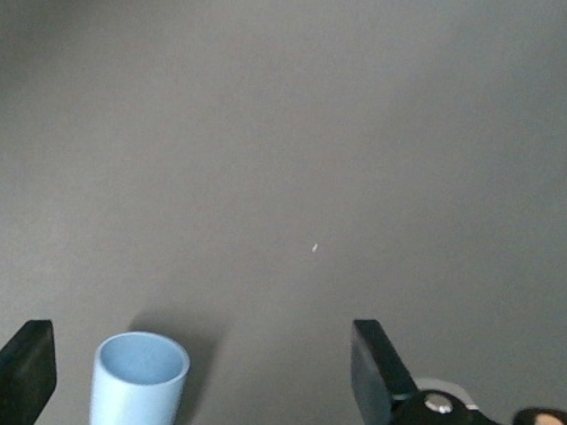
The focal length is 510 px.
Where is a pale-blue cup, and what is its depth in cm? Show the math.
Pixel: (139, 366)
Opposite edges: (92, 399), (177, 406)
Size in the image = sqrt((177 - 92)^2 + (406 - 399)^2) = 85 px
Actual size ≈ 6.6 cm
Depth = focal length * actual size / size in the image = 510 * 6.6 / 85 = 39.6 cm
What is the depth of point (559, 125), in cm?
43.6
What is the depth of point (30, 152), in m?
0.466
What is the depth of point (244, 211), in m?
0.457
